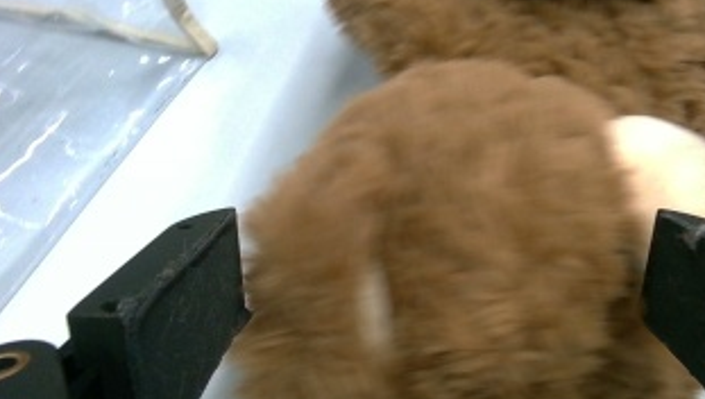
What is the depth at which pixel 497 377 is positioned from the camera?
82mm

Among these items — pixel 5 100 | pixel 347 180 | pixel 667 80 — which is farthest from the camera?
pixel 5 100

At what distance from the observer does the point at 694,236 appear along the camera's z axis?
72mm

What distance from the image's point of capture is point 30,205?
0.791 ft

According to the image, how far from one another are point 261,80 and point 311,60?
3.3 centimetres

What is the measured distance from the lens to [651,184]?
9.5cm

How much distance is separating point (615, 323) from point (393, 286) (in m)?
0.042

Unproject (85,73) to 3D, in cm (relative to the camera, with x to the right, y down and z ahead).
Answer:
(-15.0, -7.1, 29.2)

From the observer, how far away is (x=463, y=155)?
0.093 metres

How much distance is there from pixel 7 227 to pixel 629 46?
26.6cm

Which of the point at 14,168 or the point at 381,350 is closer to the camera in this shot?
the point at 381,350

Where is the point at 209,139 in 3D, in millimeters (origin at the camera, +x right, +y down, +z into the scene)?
(-73, -31, 261)

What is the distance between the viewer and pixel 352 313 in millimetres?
85

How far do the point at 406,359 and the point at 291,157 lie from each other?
17.9 cm

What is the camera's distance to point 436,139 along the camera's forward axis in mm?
95

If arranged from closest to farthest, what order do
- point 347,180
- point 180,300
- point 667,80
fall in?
point 180,300
point 347,180
point 667,80

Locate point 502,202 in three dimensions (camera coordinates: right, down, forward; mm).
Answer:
(27, 1, 88)

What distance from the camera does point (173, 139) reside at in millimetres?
262

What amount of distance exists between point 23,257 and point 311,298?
0.631 ft

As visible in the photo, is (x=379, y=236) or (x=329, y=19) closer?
(x=379, y=236)

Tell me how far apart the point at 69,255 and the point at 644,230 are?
224mm

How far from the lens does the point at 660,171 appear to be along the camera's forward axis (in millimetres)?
96
